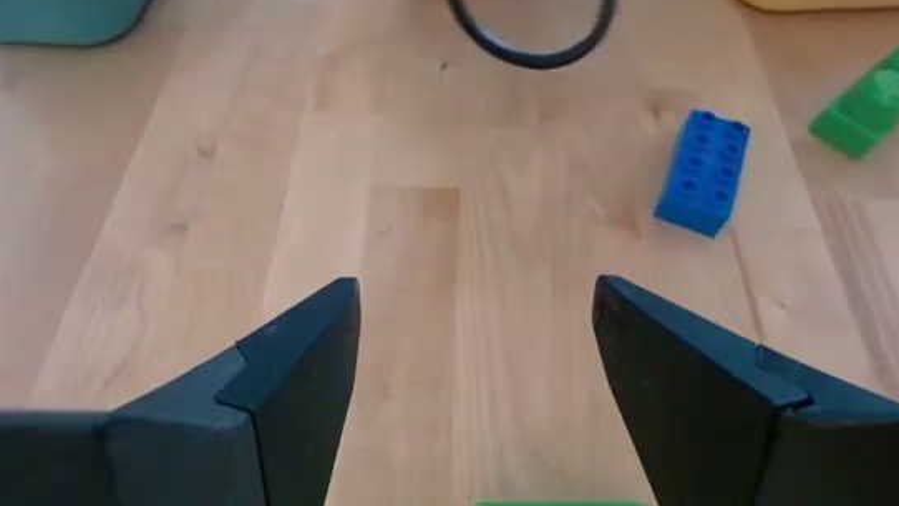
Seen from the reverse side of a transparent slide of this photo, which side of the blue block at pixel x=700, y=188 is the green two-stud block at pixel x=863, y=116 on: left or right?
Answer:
left
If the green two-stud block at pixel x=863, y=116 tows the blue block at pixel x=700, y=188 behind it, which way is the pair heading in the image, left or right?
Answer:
right
